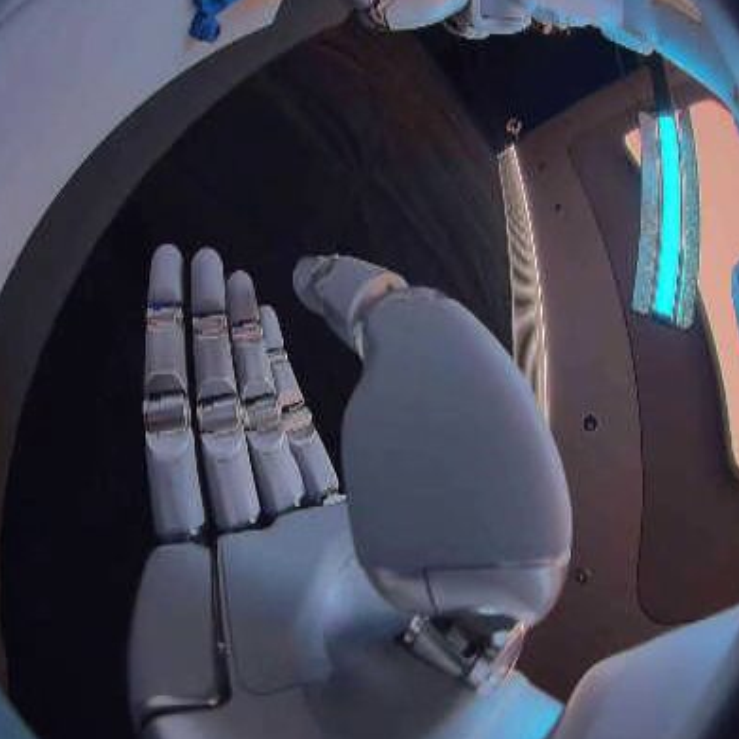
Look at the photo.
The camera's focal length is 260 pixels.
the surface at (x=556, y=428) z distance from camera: 145.1 centimeters
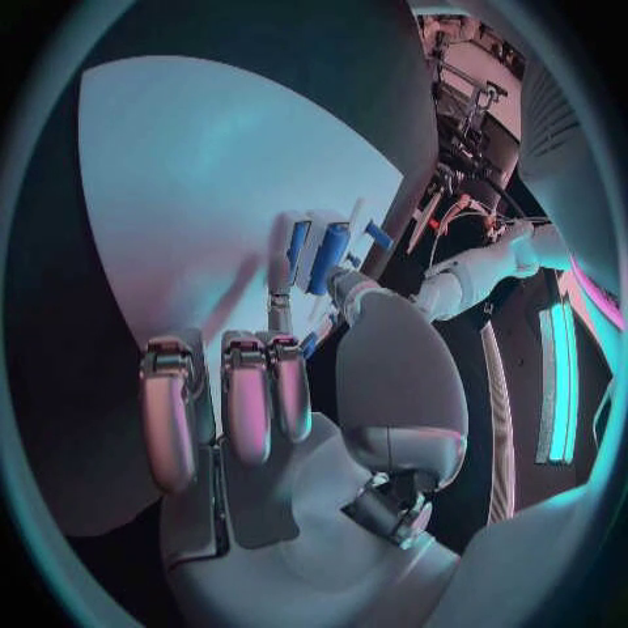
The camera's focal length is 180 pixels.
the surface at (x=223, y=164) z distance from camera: 6.9 centimeters
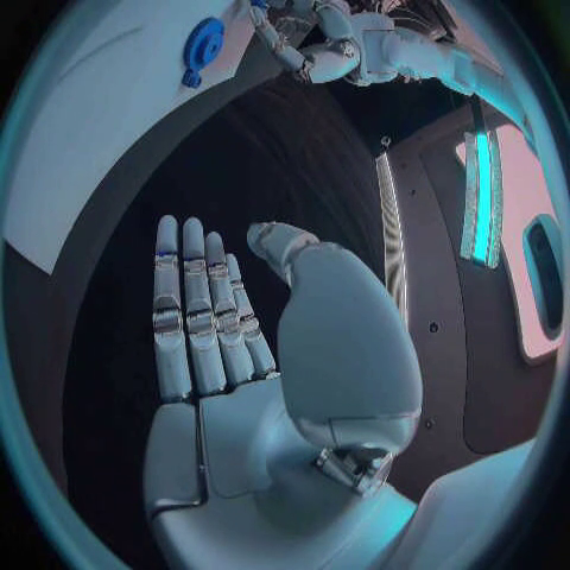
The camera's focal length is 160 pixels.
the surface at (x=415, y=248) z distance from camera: 147.7 centimeters
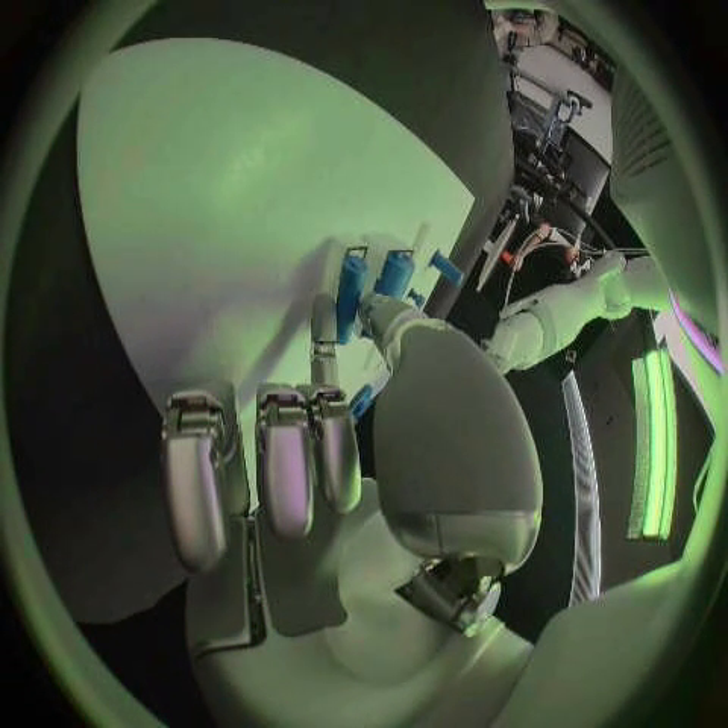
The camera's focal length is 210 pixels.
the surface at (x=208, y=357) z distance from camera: 8.9 centimeters
